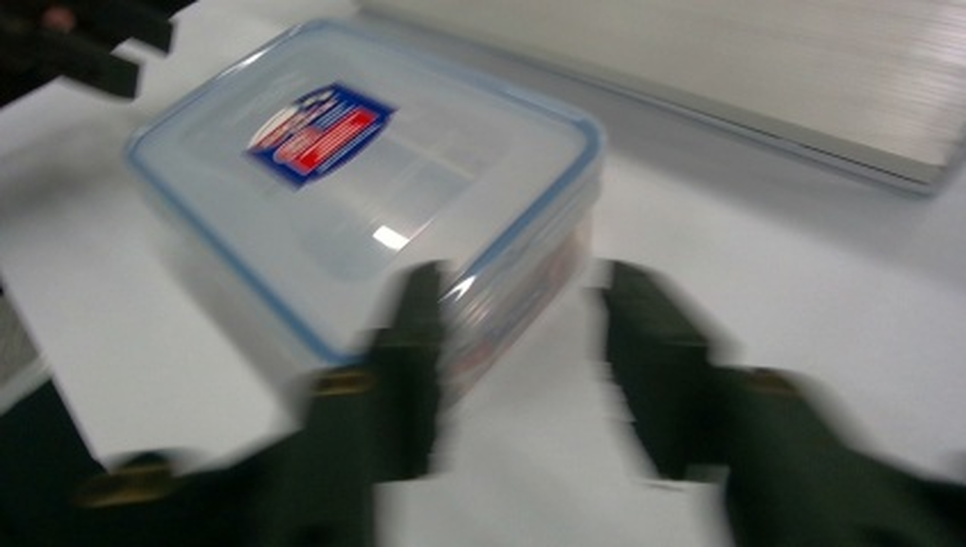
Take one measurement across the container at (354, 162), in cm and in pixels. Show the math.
True size ≈ 12.5 cm
Edges: (251, 305), (504, 83)
Apparent size = √((504 - 251)² + (305 - 83)²) = 337 px
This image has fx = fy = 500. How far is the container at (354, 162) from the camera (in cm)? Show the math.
Depth = focal length × true size / apparent size = 500 × 12.5 / 337 = 18.5 cm
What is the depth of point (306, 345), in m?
0.15
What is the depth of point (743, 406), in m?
0.07
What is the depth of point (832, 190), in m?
0.22
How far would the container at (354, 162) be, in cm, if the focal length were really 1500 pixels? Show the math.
Depth = focal length × true size / apparent size = 1500 × 12.5 / 337 = 55.6 cm
